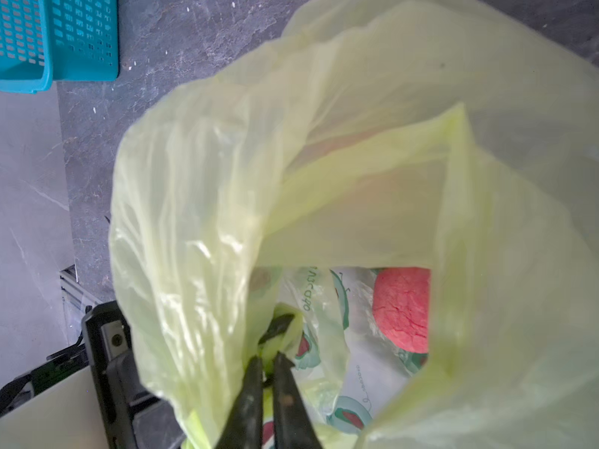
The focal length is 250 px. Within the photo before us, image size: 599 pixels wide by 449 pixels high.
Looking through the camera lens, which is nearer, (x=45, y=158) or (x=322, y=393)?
(x=322, y=393)

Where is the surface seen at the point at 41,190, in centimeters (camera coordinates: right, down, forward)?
(-61.4, -7.5, 52.7)

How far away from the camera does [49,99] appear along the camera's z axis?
0.506m

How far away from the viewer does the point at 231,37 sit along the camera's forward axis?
0.907 ft

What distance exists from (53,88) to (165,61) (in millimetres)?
427

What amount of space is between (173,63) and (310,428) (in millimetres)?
395

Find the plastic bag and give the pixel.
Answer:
(219, 187)

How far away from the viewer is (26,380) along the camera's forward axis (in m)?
0.128

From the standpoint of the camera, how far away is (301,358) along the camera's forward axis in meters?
0.242

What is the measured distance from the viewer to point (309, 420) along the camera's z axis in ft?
0.214

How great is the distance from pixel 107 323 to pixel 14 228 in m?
0.652

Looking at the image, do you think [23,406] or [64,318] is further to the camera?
[64,318]

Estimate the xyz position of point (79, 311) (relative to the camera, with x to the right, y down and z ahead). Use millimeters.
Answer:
(-551, 204, 568)

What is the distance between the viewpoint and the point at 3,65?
1.222ft

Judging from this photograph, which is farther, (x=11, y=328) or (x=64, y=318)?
(x=64, y=318)

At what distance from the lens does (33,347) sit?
1.865 ft

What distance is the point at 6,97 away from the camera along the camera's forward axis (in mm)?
451

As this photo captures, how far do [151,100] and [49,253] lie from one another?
1.724ft
